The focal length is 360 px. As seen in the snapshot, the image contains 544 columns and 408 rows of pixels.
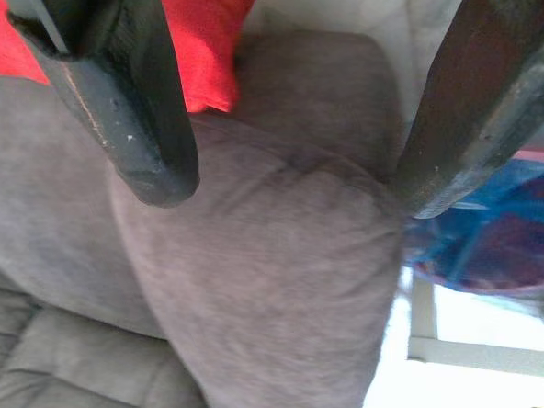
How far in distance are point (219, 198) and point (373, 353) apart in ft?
0.600

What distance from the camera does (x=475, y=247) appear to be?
59.9 cm

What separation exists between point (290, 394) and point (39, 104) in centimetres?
42.3

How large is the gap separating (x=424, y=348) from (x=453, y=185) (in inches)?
26.17

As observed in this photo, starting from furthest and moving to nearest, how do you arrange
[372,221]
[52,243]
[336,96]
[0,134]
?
1. [52,243]
2. [0,134]
3. [336,96]
4. [372,221]

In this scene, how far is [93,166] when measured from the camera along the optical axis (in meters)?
0.426

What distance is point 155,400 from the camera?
648 mm

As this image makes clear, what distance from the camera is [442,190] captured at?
3.13 inches

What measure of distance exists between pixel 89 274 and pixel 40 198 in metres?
0.154

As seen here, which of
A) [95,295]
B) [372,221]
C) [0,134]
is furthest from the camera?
[95,295]

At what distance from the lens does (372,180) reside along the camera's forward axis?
0.229 meters

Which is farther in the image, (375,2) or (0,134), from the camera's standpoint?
(375,2)

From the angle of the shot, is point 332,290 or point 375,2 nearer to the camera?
point 332,290

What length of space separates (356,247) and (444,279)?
45.7 cm

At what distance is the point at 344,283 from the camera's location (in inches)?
8.90

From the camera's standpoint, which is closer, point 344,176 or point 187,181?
point 187,181

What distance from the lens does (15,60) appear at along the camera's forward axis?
247 millimetres

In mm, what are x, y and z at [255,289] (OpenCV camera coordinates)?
(-11, 56, 238)

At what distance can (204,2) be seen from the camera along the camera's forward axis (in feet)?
0.730

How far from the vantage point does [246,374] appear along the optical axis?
315 mm

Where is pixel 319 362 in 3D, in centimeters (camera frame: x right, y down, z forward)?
(3.6, 12.2, 27.7)

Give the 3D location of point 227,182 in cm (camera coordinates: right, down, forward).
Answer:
(-2.8, -1.4, 22.8)

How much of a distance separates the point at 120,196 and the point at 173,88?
234 millimetres
